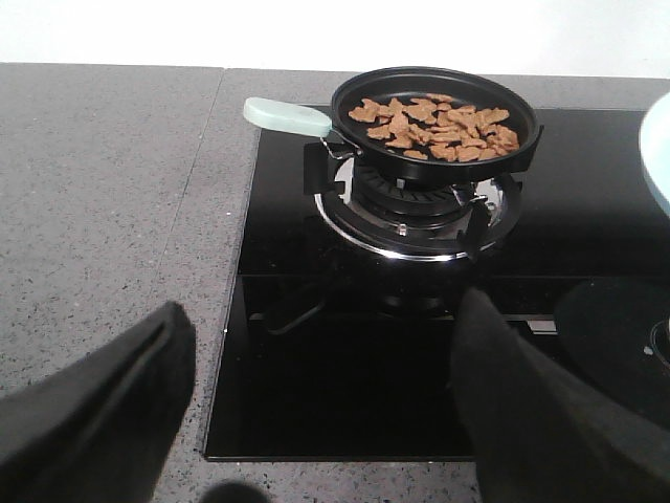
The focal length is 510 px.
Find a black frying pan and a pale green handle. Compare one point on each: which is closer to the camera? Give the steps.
Black frying pan: pixel (403, 83), depth ≈ 47.6 cm
Pale green handle: pixel (268, 114), depth ≈ 33.5 cm
Comparison: 33.5 < 47.6
Answer: pale green handle
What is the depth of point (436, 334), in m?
0.353
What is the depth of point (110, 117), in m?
0.569
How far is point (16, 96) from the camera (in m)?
0.597
